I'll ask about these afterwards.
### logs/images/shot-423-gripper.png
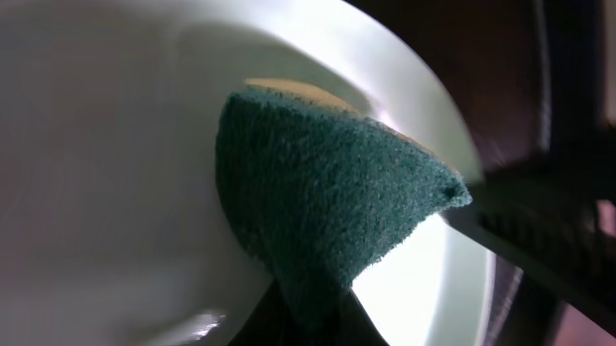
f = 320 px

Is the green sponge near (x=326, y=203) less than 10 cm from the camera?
Yes.
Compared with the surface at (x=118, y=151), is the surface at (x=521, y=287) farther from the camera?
Yes.
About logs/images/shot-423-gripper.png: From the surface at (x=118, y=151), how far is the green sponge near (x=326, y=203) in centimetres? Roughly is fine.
6 cm.
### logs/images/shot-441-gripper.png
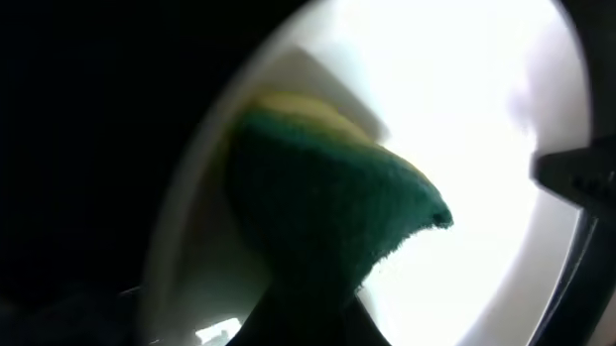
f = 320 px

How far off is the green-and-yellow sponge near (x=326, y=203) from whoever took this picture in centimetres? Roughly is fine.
8 cm.
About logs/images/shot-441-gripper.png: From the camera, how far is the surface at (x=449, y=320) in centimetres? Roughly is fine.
16 cm.
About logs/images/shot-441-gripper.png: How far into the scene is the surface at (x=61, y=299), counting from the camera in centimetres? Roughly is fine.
8 cm.
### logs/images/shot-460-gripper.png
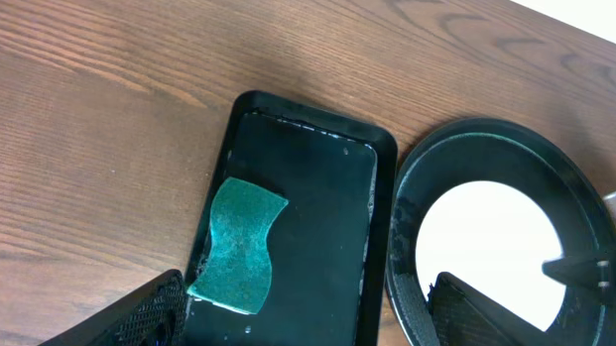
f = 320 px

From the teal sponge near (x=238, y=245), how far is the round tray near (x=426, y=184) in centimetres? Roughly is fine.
24 cm.
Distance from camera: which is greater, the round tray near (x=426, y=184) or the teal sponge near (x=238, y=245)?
The round tray.
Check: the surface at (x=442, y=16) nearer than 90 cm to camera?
Yes.
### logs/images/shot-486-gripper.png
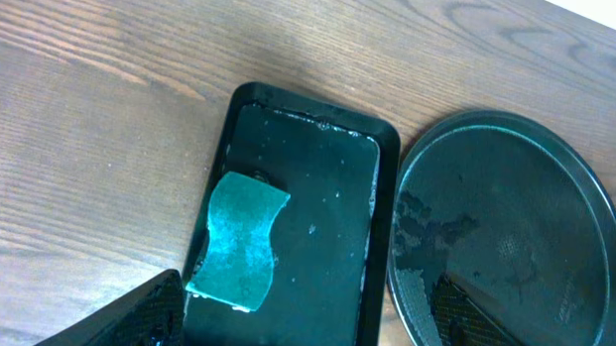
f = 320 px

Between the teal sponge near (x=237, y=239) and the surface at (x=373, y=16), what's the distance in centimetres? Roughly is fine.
35 cm.
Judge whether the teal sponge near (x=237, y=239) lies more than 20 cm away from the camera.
Yes.
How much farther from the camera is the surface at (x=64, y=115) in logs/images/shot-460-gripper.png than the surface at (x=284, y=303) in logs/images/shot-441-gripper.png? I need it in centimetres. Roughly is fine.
25 cm.
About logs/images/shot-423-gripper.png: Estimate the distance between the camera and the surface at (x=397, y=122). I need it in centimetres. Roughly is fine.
12 cm.
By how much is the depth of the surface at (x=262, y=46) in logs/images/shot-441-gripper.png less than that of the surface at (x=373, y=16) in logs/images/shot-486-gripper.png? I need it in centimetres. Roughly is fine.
35 cm.
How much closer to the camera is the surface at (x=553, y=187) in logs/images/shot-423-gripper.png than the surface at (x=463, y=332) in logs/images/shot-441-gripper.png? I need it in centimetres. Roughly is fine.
7 cm.
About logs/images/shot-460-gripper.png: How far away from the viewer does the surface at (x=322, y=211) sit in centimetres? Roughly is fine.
36 cm.
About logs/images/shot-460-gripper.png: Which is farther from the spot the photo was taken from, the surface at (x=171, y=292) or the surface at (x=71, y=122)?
The surface at (x=71, y=122).
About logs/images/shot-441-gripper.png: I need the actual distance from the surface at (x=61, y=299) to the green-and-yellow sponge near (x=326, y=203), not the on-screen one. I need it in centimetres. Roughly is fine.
7 cm.
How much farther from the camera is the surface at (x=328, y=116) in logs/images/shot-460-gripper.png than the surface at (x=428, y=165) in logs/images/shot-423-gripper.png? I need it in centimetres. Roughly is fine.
29 cm.
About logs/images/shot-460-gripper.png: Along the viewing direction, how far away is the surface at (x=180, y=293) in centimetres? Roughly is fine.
9 cm.
